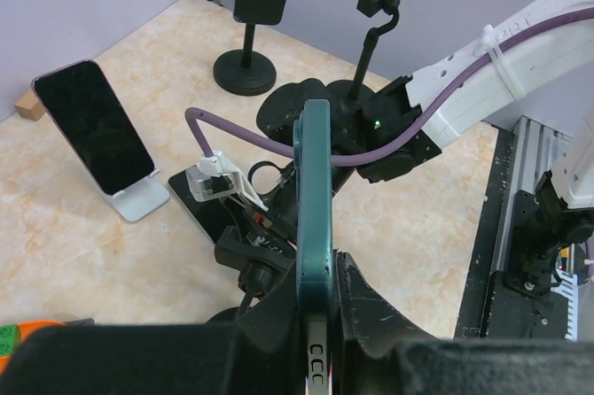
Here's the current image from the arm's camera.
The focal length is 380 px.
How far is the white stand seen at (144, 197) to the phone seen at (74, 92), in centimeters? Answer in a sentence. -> The phone seen at (74, 92) lies at a distance from the white stand seen at (144, 197) of about 15.6 centimeters.
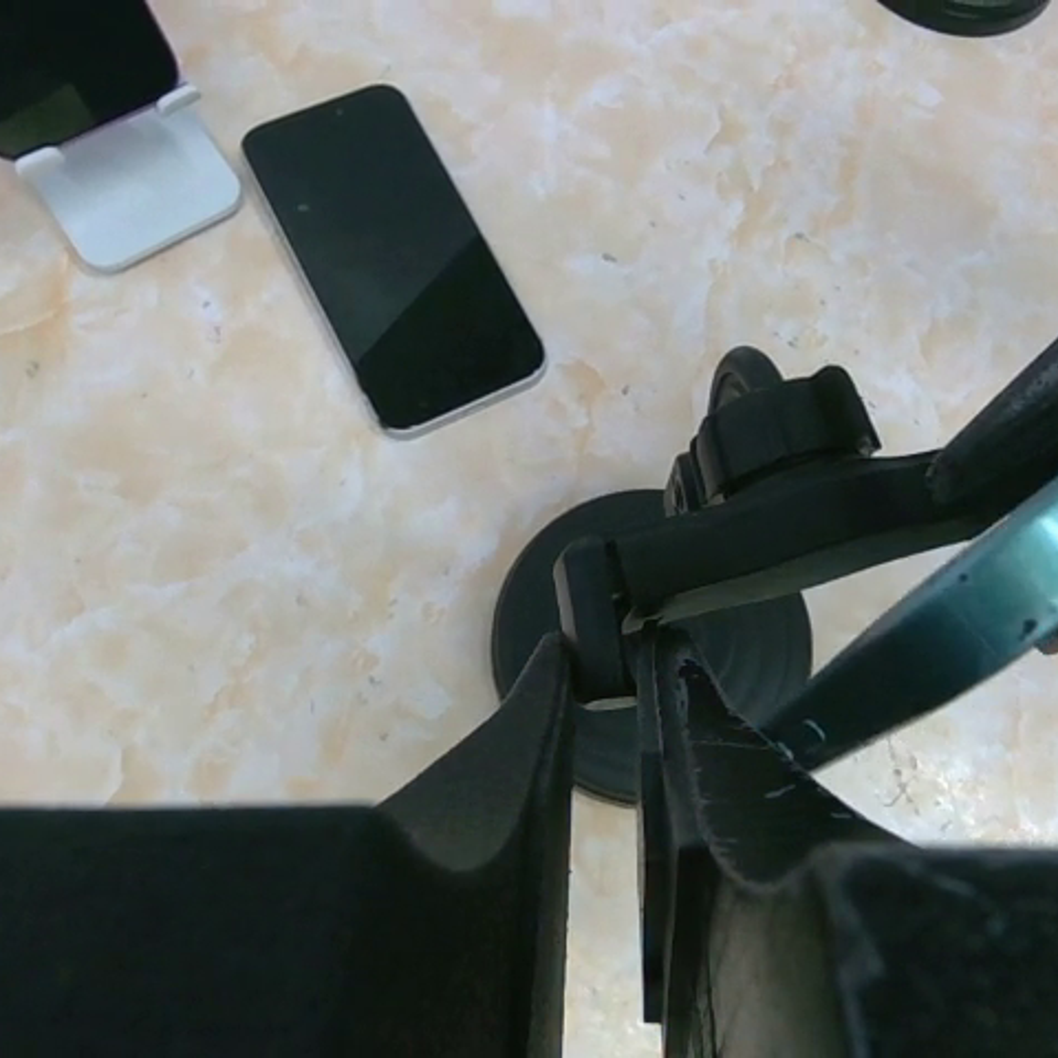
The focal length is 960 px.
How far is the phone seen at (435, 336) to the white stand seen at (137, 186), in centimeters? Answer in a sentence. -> The white stand seen at (137, 186) lies at a distance from the phone seen at (435, 336) of about 13.2 centimeters.
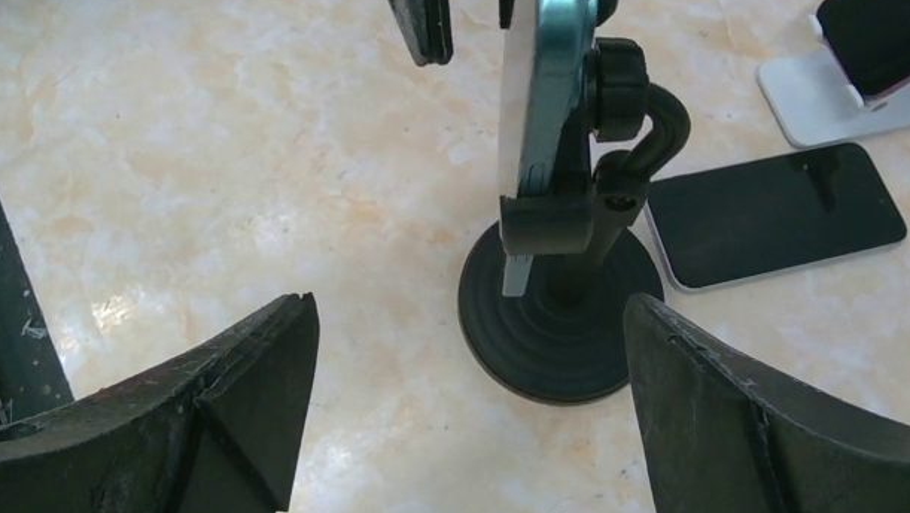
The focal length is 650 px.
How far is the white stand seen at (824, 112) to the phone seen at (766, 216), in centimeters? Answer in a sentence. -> The phone seen at (766, 216) lies at a distance from the white stand seen at (824, 112) of about 9.0 centimeters.
